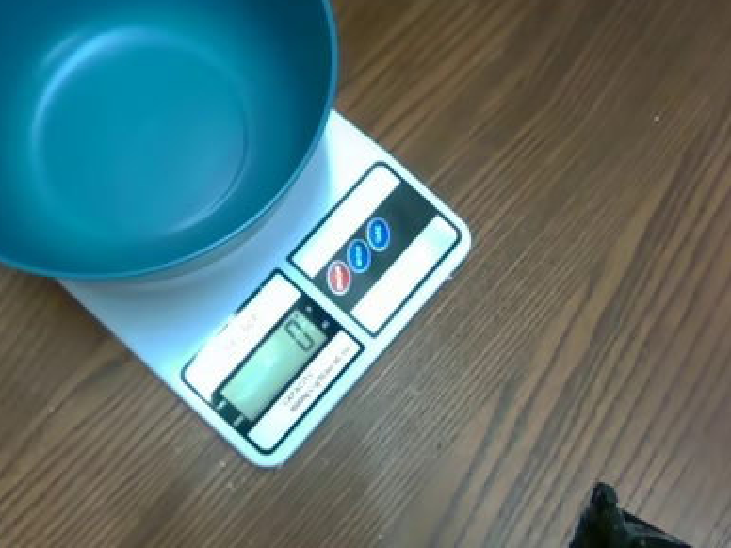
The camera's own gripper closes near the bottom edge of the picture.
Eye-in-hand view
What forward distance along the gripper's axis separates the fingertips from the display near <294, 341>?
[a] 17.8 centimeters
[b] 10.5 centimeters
[a]
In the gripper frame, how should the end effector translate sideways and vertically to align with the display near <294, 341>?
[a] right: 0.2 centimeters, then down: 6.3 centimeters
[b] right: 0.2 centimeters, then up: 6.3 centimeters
[a]
